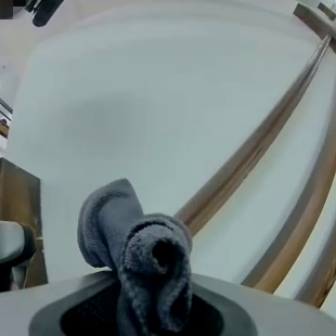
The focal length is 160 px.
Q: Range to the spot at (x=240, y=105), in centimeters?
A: 48 centimeters
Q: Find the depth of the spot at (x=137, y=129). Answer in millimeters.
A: 418 millimeters
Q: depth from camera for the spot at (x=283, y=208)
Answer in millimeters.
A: 380 millimeters
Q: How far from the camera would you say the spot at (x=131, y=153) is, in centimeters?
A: 39 centimeters
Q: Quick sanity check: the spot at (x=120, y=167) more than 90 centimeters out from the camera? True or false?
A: false
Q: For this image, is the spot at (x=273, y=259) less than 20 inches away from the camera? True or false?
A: true
